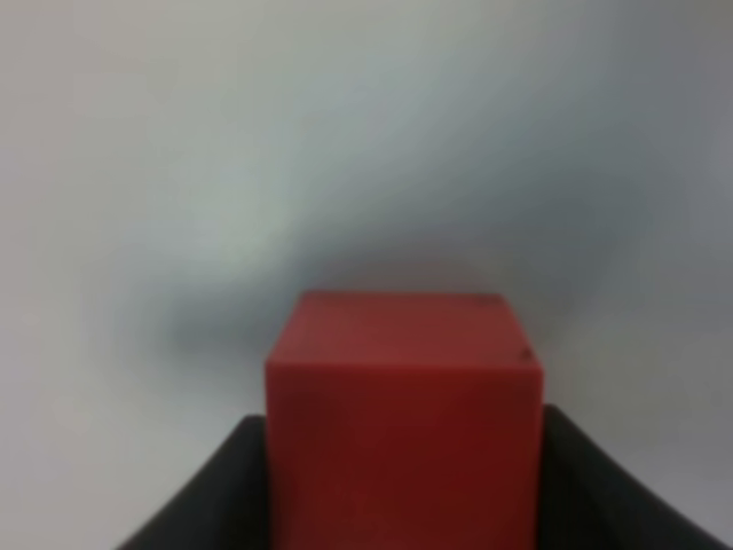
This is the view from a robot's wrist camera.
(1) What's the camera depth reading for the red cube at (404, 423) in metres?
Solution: Roughly 0.102 metres.
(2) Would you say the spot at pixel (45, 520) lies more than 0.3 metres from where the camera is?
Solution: No
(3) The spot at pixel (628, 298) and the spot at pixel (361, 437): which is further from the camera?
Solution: The spot at pixel (628, 298) is more distant.
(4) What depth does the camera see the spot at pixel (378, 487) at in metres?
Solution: 0.104 metres.
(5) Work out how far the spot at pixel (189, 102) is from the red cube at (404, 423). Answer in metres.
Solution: I get 0.071 metres.
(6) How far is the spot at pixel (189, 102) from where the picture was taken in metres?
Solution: 0.129 metres, roughly.
